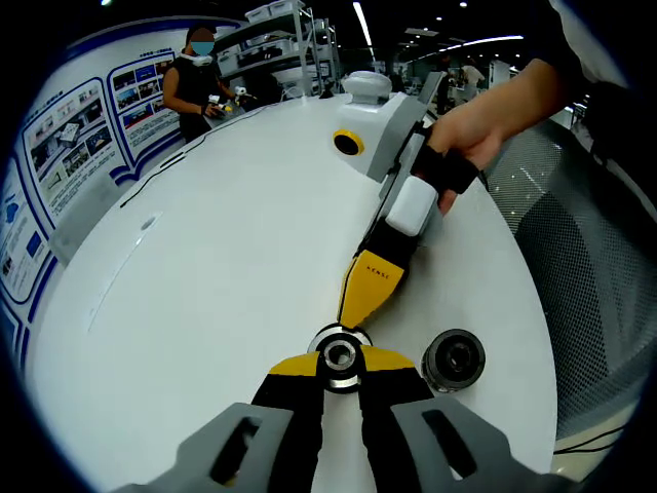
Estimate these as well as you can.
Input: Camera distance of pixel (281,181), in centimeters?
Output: Maybe 32.2 cm.
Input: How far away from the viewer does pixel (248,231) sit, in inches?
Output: Somewhere near 9.6 in.
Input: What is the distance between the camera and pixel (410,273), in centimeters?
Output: It's 17.9 cm away.
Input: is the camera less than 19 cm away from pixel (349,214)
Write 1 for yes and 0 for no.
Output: 0
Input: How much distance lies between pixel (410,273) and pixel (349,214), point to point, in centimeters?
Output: That's roughly 10.2 cm.
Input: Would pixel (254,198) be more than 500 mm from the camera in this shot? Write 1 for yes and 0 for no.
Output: 0
